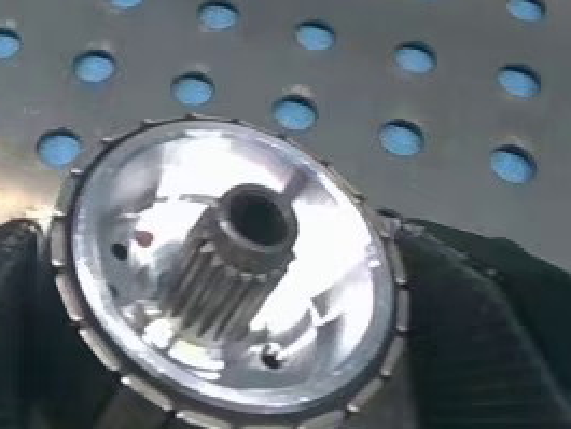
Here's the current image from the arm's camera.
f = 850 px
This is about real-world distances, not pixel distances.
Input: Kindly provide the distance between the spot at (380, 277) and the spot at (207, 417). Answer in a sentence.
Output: They're about 2.4 cm apart.
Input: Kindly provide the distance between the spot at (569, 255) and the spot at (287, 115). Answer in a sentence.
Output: They're about 4.5 cm apart.
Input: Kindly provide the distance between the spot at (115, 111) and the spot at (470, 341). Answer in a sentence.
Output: They're about 6.5 cm apart.
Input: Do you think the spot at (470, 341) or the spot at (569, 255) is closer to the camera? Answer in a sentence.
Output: I'd say the spot at (470, 341).
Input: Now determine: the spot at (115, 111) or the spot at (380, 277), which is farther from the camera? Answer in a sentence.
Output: The spot at (115, 111) is further.
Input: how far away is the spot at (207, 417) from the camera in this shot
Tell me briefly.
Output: Maybe 8.3 cm.
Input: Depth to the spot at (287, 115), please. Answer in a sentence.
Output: The camera is 13.6 cm from the spot at (287, 115).
